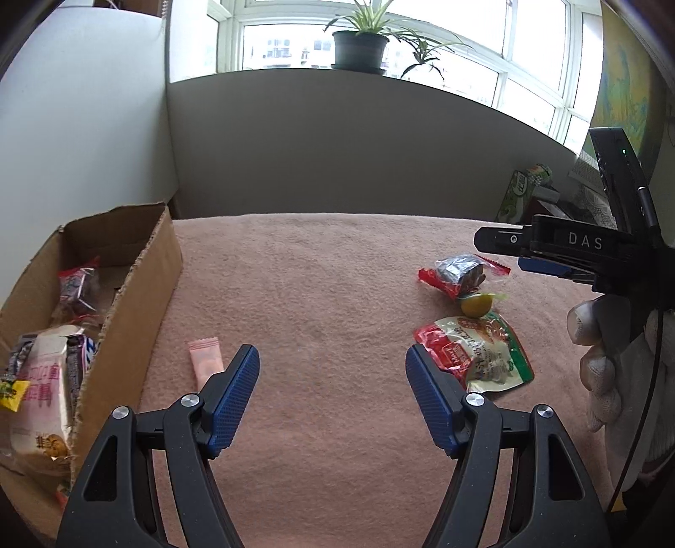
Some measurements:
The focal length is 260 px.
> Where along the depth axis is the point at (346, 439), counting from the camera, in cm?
12.6 cm.
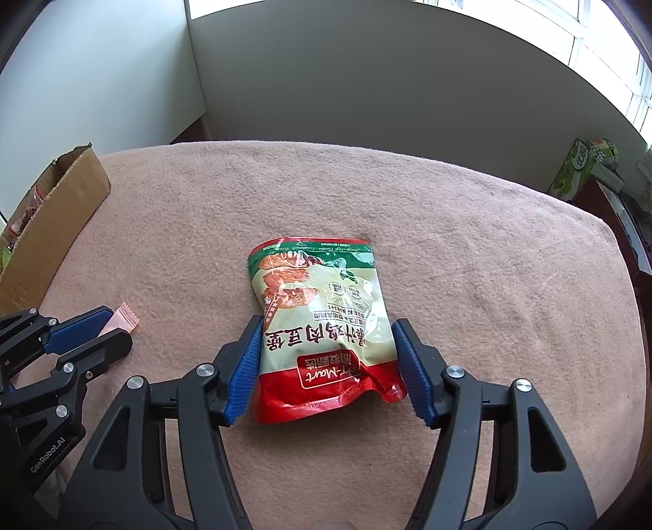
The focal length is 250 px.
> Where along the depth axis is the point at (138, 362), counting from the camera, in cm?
10.6 cm.
